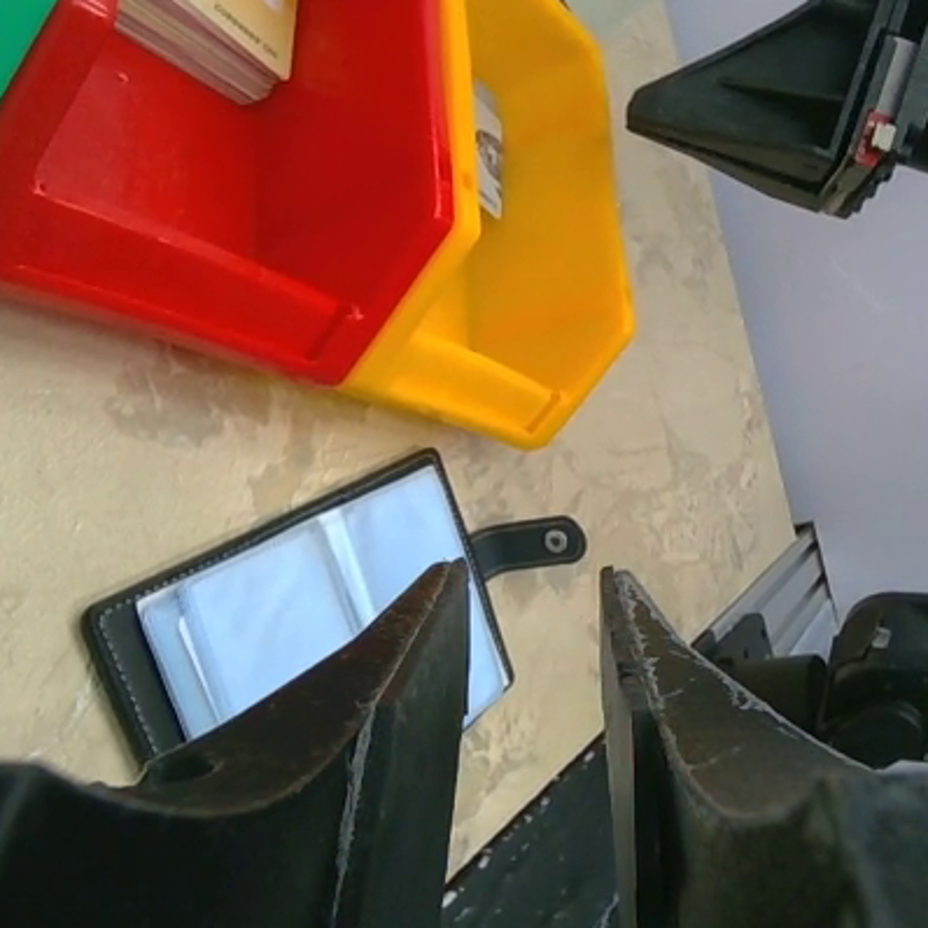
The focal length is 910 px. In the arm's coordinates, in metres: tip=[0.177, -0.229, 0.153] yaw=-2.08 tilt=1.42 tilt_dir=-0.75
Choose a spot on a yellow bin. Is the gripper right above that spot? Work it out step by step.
Yellow bin: pixel (516, 315)
Spot straight below the gripper: (40, 671)
Offset right in the image ~ 0.149 m
Offset up in the image ~ 0.172 m
Image right, in the arm's axes = (cos(yaw), sin(yaw)) = (cos(-2.08), sin(-2.08)) = (-0.487, -0.873)
Image up, in the arm's axes = (-sin(yaw), cos(yaw)) = (0.873, -0.487)
Move = offset right * image right + offset up * image up = 0.149 * (-0.487, -0.873) + 0.172 * (0.873, -0.487) = (0.078, -0.214) m
Goal = tip + move = (0.177, -0.229) + (0.078, -0.214) = (0.255, -0.443) m
Distance to move = sqrt(0.078**2 + (-0.214)**2) = 0.228 m
Lined up (within 0.02 m)? 0.228 >= 0.02, so no
